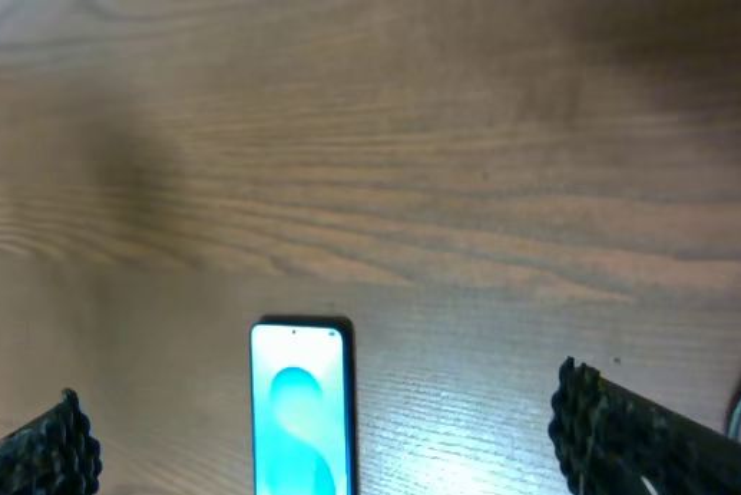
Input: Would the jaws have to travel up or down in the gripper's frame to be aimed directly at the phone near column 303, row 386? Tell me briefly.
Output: Move down.
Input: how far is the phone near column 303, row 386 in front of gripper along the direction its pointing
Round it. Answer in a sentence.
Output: Measured along the approach axis, the fingertips are short of the phone near column 303, row 386 by 17 centimetres.
